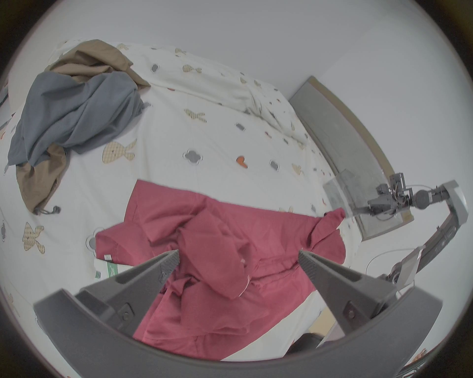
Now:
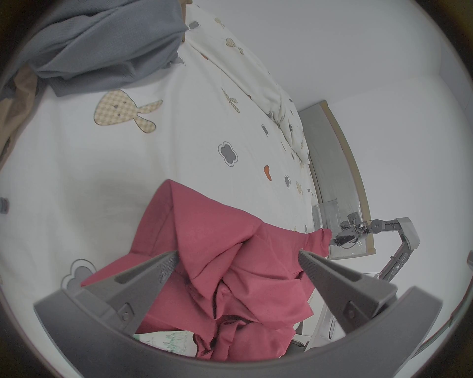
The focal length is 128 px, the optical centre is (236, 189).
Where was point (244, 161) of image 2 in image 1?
[210, 158]
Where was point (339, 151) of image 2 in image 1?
[343, 120]
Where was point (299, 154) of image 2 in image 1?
[295, 137]
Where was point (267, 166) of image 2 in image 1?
[241, 157]
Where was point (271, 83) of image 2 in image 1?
[236, 84]
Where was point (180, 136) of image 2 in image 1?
[151, 156]
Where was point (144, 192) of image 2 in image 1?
[130, 191]
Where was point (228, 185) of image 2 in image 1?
[192, 179]
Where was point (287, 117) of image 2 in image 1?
[266, 106]
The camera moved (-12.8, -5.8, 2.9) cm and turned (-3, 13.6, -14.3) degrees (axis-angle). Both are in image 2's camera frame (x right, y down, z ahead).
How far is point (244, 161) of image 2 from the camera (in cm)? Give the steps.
Same point in image 1: (210, 158)
Lens distortion: small
Without the rotation = (210, 158) rotated by (3, -13.6, 14.3) degrees = (186, 138)
Disparity in x = 186 - 244 = -58 px
Pixels from centre = 186 - 236 = -50 px
Depth = (focal length × move right - pixels from centre × move ahead) / disparity = (128 × (-12.8) - (-50) × 2.9) / (-58) = (-1638.4 - (-145)) / (-58) = -1493.4 / (-58) = 25.7 cm
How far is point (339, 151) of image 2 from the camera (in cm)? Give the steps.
Same point in image 1: (343, 120)
Lens distortion: too large to triangulate
Depth by eye ≈ 89.7 cm
